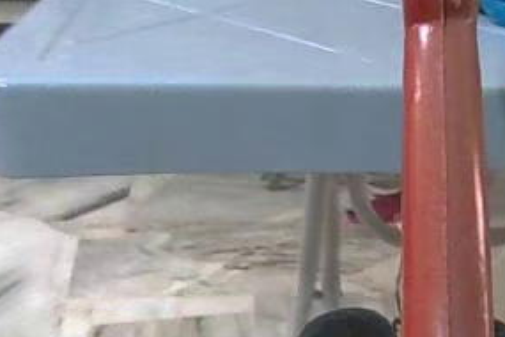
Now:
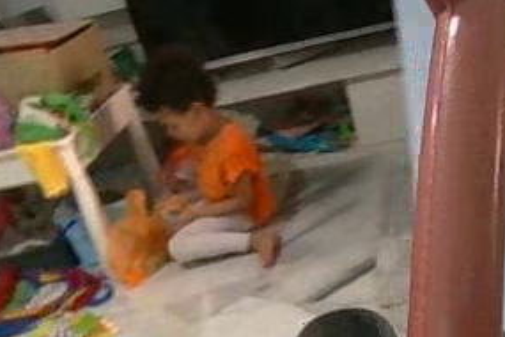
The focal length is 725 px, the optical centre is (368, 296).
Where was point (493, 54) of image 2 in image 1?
moved
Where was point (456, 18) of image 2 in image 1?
moved
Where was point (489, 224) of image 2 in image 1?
moved
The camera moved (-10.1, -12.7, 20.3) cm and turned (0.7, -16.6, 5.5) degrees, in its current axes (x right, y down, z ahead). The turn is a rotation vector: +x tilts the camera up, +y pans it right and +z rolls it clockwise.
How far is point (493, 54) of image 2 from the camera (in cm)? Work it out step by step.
Match in image 1: it moved, so can't triangulate
Depth ~ 6.9 cm
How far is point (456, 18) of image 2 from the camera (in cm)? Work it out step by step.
Match in image 1: it moved, so can't triangulate
Depth ~ 7.0 cm
